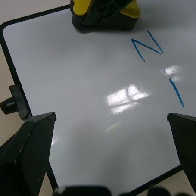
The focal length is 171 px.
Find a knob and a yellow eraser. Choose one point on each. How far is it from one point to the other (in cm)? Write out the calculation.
Knob: at (9, 105), depth ≈ 15.0 cm
Yellow eraser: at (105, 12), depth ≈ 15.4 cm
Difference across the image ≈ 12.0 cm
Depth difference = 15.4 − 15.0 = 0.4 cm
Total distance = √(difference across the image² + depth difference²) = √(12.0² + 0.4²) = 12.0 cm
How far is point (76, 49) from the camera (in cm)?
17.3
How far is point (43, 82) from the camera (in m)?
0.162
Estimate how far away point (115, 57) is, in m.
0.175
